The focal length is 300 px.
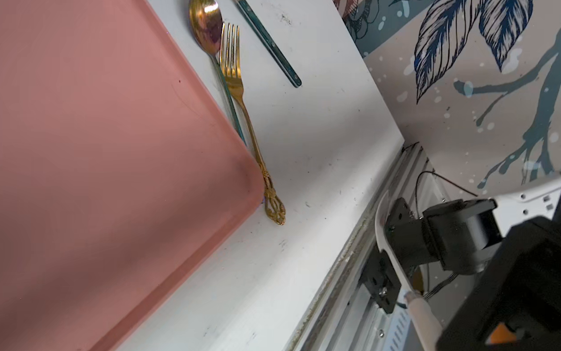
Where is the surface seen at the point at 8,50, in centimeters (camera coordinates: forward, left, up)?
(23.0, 17.1, 7.3)

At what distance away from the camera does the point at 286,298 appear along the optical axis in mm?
297

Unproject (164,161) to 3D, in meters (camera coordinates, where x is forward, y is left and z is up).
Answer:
(0.267, 0.093, 0.009)

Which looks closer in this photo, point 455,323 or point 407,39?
point 455,323

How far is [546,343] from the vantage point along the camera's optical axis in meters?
0.091

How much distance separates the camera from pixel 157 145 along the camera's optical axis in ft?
0.881

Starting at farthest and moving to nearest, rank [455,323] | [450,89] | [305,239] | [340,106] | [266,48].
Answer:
1. [450,89]
2. [340,106]
3. [266,48]
4. [305,239]
5. [455,323]

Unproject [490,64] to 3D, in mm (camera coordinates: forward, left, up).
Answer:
(538, -401, 199)

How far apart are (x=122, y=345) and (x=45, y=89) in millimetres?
168

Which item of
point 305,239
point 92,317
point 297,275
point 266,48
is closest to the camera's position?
point 92,317

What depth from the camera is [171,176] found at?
266 mm

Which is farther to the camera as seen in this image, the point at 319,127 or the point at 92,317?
the point at 319,127

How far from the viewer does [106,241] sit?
0.723ft

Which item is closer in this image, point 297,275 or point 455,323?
point 455,323

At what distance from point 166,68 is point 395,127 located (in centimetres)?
45.9

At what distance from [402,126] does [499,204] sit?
14.74 inches

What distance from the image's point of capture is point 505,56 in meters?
0.520

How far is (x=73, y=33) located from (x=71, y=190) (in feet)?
0.384

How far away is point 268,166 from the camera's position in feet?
1.129

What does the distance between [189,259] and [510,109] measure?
2.079 ft

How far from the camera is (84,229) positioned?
216mm

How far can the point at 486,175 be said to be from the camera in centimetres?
62.1

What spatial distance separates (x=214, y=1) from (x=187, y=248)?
24.5cm
